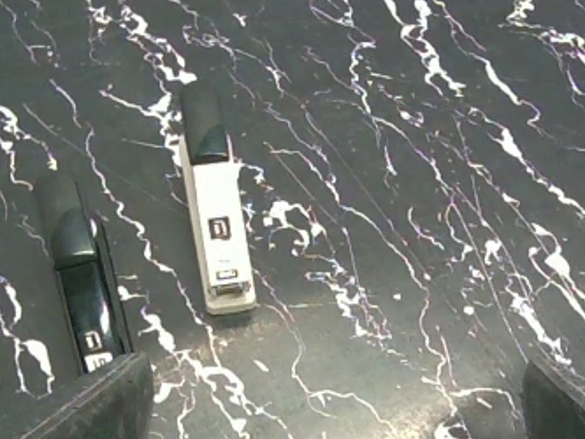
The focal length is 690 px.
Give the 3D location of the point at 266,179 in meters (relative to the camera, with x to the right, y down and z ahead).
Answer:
(-0.018, -0.028, 0.504)

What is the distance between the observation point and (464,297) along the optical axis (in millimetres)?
457

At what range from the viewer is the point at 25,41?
22.36 inches

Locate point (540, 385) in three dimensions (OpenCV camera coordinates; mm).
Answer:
(50, 33, 132)

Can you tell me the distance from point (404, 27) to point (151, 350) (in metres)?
0.35

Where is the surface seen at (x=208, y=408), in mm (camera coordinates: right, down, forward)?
(-50, 112, 406)

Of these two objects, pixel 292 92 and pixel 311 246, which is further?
pixel 292 92

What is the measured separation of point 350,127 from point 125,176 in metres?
0.17

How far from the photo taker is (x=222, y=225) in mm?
430

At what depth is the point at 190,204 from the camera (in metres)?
0.46

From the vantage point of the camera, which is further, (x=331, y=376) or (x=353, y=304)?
(x=353, y=304)

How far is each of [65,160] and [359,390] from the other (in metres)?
0.26

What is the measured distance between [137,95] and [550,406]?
46.7 centimetres

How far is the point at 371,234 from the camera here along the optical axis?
48.2cm

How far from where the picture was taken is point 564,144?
540 millimetres

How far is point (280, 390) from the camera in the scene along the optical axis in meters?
0.41

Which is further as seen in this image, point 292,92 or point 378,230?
point 292,92

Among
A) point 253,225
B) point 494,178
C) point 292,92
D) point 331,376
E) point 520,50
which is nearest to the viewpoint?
point 331,376

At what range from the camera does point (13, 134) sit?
51.5cm

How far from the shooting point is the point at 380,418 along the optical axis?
40.6cm

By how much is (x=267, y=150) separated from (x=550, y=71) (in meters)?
0.26

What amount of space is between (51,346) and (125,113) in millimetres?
191

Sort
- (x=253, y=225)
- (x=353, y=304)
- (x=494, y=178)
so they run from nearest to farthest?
(x=353, y=304)
(x=253, y=225)
(x=494, y=178)
